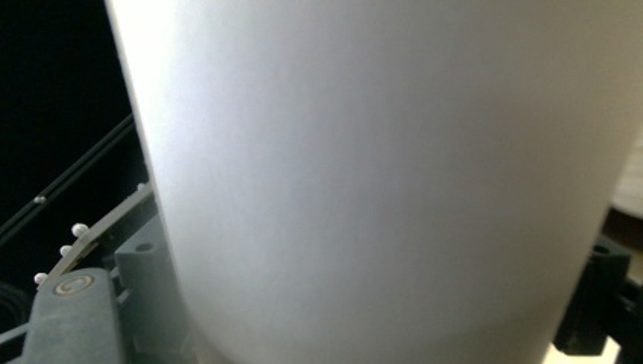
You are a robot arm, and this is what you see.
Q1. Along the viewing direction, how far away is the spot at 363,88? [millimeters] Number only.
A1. 40

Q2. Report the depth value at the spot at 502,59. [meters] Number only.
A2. 0.039

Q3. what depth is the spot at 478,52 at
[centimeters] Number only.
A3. 3.8

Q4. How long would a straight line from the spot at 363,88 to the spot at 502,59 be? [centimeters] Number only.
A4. 1.7

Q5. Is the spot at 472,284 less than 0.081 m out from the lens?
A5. Yes.

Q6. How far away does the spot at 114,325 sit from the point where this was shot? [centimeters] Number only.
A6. 5.4

